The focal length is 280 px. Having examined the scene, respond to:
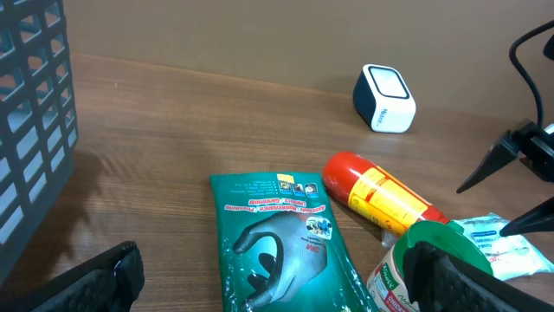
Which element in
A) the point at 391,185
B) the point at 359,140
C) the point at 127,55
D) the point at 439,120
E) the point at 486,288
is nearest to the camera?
the point at 486,288

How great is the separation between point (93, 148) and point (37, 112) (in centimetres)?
14.8

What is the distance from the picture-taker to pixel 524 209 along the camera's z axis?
1.422 feet

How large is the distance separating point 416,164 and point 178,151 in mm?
379

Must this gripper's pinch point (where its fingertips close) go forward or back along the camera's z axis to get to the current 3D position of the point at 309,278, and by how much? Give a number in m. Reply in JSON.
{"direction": "forward", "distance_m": 0.150}

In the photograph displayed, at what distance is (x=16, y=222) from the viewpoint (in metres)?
0.198

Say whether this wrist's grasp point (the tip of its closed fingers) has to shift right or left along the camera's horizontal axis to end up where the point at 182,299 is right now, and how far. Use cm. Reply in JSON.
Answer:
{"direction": "left", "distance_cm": 7.8}

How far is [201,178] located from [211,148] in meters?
0.062

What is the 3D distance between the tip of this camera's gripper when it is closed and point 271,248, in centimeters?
17.4

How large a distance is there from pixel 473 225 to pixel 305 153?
0.228 m

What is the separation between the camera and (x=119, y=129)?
15.07 inches

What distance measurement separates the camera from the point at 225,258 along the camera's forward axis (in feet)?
0.805

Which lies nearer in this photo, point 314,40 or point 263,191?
point 263,191

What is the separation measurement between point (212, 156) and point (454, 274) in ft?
1.098

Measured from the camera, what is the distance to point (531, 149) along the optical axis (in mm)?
269

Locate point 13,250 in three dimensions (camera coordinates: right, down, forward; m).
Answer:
(-0.199, 0.069, 0.208)

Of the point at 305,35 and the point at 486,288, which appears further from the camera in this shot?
the point at 305,35

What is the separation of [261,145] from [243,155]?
0.040 metres

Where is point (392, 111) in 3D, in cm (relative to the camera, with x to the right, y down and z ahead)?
(20.7, -8.3, 50.9)

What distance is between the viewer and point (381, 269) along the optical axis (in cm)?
24.0

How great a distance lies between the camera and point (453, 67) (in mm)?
631

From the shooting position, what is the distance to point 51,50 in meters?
0.215

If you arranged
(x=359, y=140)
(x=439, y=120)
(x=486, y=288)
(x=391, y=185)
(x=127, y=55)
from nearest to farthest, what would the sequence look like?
(x=486, y=288) < (x=391, y=185) < (x=359, y=140) < (x=127, y=55) < (x=439, y=120)

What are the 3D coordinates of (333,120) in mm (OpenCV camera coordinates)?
(104, -70, 534)

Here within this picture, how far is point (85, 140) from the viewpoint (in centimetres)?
35.2

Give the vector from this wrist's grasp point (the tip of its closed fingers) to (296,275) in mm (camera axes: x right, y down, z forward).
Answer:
(16, 70, 150)

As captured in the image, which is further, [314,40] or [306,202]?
[314,40]
